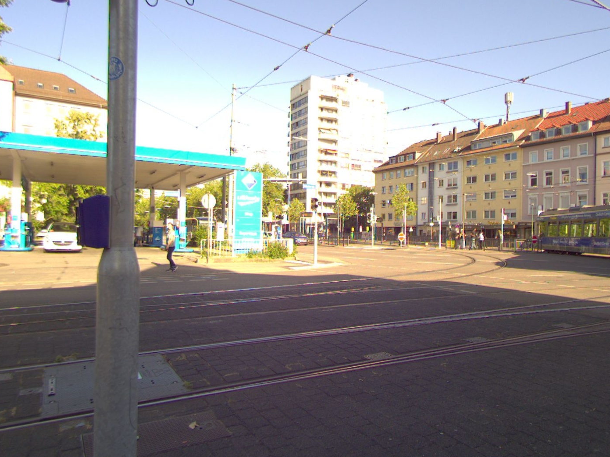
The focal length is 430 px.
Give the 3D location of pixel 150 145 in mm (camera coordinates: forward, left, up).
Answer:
(21684, 7749, 3983)

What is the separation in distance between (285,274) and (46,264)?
853 centimetres

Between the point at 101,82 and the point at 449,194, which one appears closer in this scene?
the point at 101,82

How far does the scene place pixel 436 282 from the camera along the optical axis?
447 inches

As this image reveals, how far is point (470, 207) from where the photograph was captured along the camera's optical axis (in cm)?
7113

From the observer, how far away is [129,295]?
8.56 meters

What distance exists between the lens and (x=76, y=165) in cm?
2579

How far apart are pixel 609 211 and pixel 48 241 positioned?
3125 centimetres

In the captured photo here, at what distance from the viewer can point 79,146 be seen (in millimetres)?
20153

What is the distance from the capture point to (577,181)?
56418 millimetres

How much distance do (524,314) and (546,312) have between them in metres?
0.41

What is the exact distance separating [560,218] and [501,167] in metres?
35.6

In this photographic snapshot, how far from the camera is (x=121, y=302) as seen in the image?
7788mm

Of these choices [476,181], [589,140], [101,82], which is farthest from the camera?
[476,181]

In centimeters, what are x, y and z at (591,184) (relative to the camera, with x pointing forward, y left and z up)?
(5482, -3650, 539)

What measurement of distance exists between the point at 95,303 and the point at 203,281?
3835 mm

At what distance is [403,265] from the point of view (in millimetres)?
16978

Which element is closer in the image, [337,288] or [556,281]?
[337,288]

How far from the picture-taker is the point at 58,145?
777 inches

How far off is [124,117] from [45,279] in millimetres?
12433

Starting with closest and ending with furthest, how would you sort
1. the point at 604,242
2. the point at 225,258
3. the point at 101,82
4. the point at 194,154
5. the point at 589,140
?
the point at 101,82 < the point at 225,258 < the point at 194,154 < the point at 604,242 < the point at 589,140

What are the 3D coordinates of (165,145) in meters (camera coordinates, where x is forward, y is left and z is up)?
(22.04, 7.13, 4.05)

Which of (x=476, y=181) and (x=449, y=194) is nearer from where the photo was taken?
(x=476, y=181)
